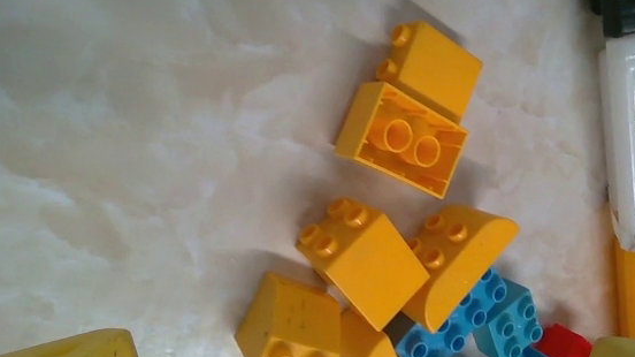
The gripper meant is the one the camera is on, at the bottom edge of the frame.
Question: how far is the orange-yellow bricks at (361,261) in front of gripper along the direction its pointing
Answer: ~7.3 cm

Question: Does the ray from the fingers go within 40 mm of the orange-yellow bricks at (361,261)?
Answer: Yes

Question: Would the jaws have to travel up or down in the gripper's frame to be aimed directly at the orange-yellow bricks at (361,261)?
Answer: Down

